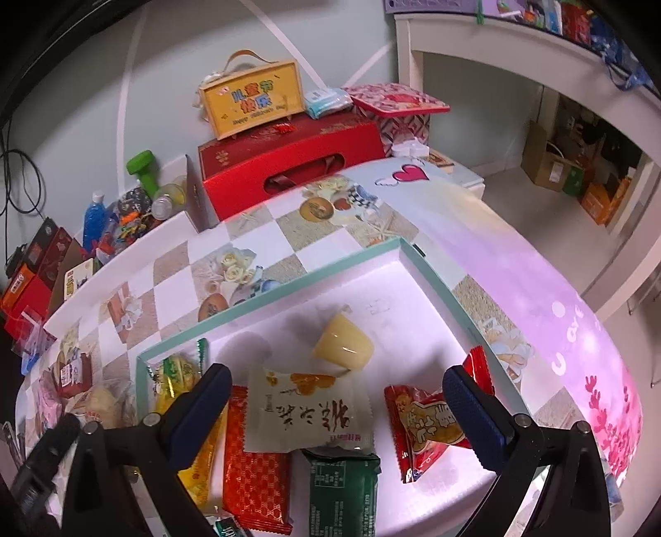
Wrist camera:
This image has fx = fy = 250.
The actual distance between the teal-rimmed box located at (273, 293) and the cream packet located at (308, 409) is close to 4.0 inches.
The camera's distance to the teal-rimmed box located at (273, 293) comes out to 8.4 inches.
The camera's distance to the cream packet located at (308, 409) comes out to 6.1 inches.
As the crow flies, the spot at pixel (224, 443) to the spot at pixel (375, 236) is 9.6 inches.
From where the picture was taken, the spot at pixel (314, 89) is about 19.3 inches away.
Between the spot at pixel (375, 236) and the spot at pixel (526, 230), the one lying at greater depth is the spot at pixel (526, 230).
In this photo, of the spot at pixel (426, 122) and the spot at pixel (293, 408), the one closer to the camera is the spot at pixel (293, 408).
